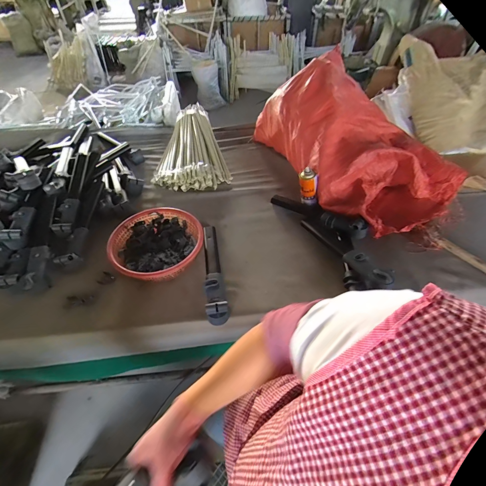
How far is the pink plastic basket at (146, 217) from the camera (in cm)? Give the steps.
Opposite edges: (106, 244), (203, 244)
Actual span ≈ 33.6 cm
Span in the image = 203 − 106 = 97 px
Focal length ≈ 260 px
Depth = focal length × actual span ÷ span in the image = 260 × 33.6 ÷ 97 = 90.1 cm
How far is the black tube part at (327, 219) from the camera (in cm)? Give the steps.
Opposite edges: (273, 196), (367, 232)
Actual span ≈ 38.9 cm
Span in the image = √((367 − 273)² + (232 − 196)²) = 101 px
Depth = focal length × actual span ÷ span in the image = 260 × 38.9 ÷ 101 = 100.1 cm
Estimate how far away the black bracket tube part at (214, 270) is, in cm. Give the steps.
Opposite edges: (204, 227), (222, 324)
Actual span ≈ 32.9 cm
Span in the image = √((222 − 204)² + (324 − 227)²) = 99 px
Depth = focal length × actual span ÷ span in the image = 260 × 32.9 ÷ 99 = 86.4 cm
